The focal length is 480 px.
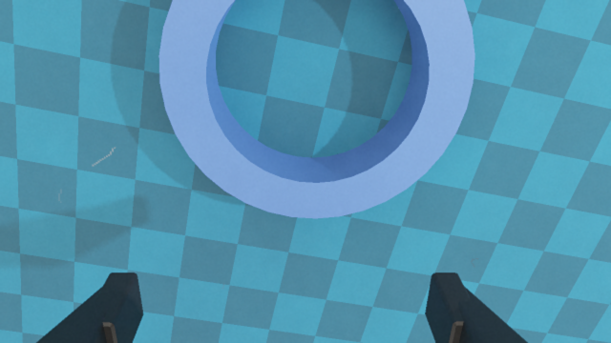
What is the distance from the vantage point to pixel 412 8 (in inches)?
6.02

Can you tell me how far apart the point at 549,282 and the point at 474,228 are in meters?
0.053

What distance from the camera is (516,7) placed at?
0.582ft

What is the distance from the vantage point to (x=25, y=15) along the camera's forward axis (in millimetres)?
172

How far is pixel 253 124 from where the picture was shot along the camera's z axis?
0.632 ft

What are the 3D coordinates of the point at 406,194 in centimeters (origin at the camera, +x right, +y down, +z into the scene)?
(4.4, 1.0, 20.9)

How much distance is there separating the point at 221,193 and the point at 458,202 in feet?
0.345

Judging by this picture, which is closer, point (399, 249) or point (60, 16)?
point (60, 16)

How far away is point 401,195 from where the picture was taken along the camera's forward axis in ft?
0.686

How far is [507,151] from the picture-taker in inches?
7.97

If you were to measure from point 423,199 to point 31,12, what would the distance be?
0.171 m

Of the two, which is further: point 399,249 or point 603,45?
point 399,249

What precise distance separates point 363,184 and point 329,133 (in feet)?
0.094

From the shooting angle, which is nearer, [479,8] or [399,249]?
[479,8]

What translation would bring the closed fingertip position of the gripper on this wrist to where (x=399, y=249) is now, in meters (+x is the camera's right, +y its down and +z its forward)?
(0.048, 0.008, 0.112)

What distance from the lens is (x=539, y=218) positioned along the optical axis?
0.712ft

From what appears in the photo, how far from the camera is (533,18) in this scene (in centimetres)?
17.9

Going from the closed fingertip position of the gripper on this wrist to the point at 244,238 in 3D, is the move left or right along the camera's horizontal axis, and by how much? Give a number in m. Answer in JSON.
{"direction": "left", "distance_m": 0.023}

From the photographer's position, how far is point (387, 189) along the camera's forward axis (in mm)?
180

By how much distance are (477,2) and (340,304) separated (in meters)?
0.148

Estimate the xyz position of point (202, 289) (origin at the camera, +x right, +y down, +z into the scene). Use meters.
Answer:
(-0.049, 0.056, 0.226)

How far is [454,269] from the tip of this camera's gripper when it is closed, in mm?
141

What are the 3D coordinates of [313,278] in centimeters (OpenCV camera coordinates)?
(0.4, 5.1, 22.6)

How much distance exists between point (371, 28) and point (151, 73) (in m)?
0.086
